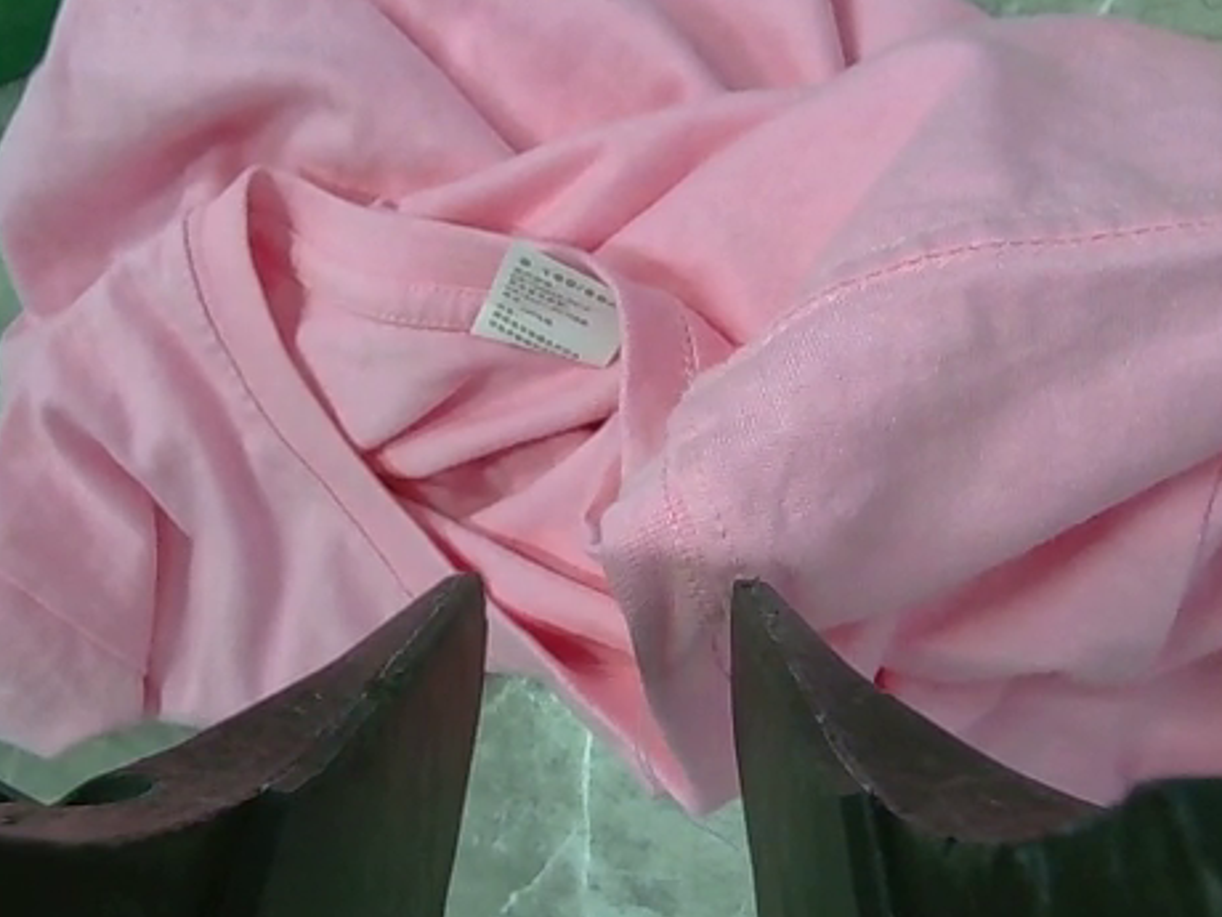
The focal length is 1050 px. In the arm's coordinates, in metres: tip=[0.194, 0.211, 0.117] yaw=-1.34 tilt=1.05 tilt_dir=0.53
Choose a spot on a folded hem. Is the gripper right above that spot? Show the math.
Folded hem: pixel (673, 546)
Where the gripper would land: (638, 604)
Error right in the picture ≈ 0.006 m
Error up in the picture ≈ 0.009 m
Picture right, in the arm's axes = (cos(yaw), sin(yaw)) = (cos(-1.34), sin(-1.34)) = (0.229, -0.973)
Picture up, in the arm's axes = (-sin(yaw), cos(yaw)) = (0.973, 0.229)
Move = error right · picture right + error up · picture up = 0.006 · (0.229, -0.973) + 0.009 · (0.973, 0.229) = (0.010, -0.004) m
Goal = tip + move = (0.194, 0.211) + (0.010, -0.004) = (0.204, 0.207) m
Distance to move = √(0.010² + (-0.004)²) = 0.011 m
Lined up (within 0.02 m)? 0.011 < 0.02, so yes
